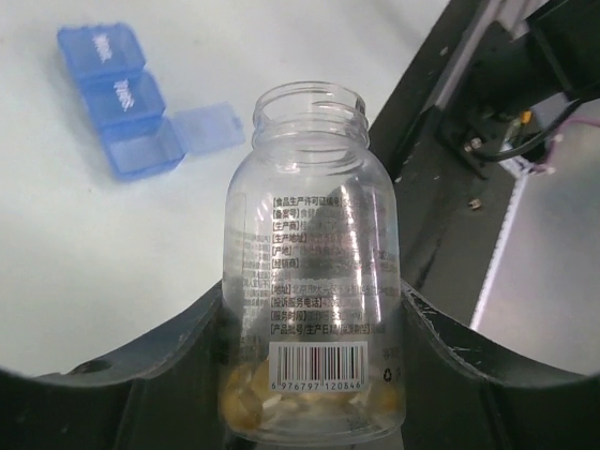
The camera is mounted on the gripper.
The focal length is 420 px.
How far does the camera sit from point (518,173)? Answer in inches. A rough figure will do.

Its depth is about 16 inches.

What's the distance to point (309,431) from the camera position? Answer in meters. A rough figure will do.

Around 0.10 meters.

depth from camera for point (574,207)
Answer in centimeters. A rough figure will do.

Point (574,207) sits about 45 centimeters away.

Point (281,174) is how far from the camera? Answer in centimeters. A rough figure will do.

Roughly 11 centimeters.

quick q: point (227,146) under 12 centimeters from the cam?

No.

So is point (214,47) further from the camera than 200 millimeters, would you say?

Yes.

